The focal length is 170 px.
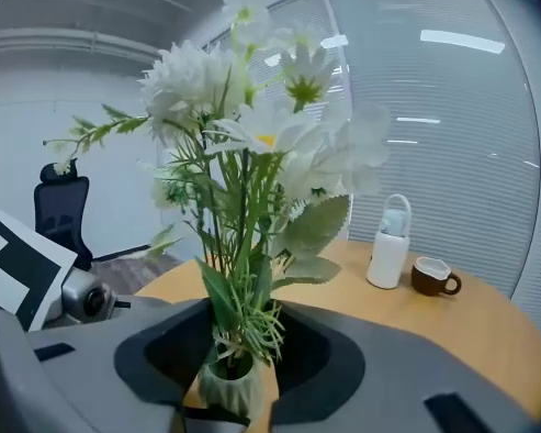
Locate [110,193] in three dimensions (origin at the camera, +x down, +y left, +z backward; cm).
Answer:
(-29.3, 190.6, -142.5)

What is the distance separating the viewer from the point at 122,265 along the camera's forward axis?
149.5 cm

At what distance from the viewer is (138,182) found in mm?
1684

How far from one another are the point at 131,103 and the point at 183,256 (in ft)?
7.11

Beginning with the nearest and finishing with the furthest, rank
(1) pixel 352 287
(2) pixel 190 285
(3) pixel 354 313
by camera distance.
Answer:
(3) pixel 354 313 → (2) pixel 190 285 → (1) pixel 352 287

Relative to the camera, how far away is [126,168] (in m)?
1.55

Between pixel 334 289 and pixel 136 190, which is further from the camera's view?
pixel 136 190

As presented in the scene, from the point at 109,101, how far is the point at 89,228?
162.9 centimetres

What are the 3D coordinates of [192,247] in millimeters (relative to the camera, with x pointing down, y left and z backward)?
(343, 841, -1644)

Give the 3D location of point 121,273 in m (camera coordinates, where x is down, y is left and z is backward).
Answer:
(0.644, 1.651, -1.339)

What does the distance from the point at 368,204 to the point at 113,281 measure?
7.325 feet

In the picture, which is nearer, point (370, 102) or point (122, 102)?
point (370, 102)

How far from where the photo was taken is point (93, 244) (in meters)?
1.31

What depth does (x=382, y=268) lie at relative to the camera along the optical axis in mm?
359

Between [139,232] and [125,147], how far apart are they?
112.9 cm

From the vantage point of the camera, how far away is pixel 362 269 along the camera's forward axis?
1.504 feet

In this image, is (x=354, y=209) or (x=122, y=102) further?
(x=122, y=102)

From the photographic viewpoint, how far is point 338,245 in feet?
2.17

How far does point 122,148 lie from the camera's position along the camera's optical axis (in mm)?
1472

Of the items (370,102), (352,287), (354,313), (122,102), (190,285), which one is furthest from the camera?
(122,102)

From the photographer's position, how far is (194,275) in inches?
14.85

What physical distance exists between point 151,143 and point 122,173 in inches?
22.20

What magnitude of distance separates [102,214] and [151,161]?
0.95 m
